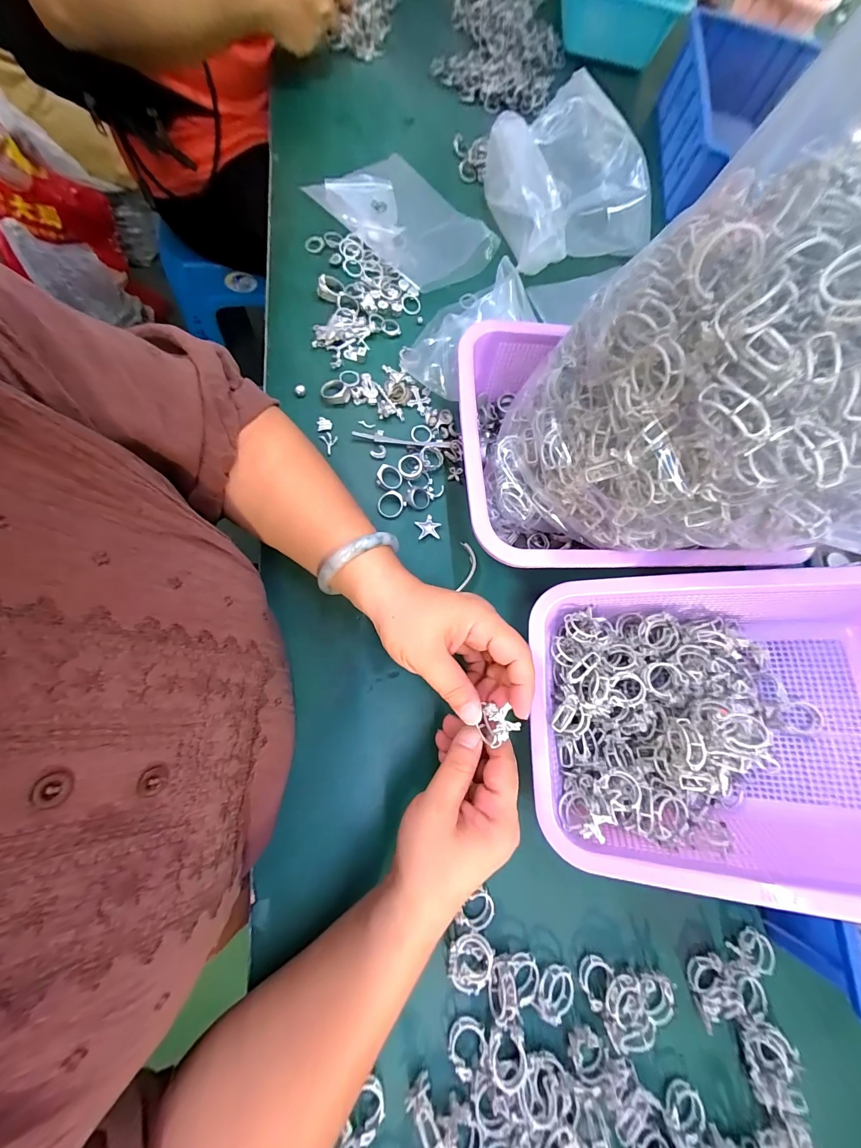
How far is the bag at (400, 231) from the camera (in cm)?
44.1
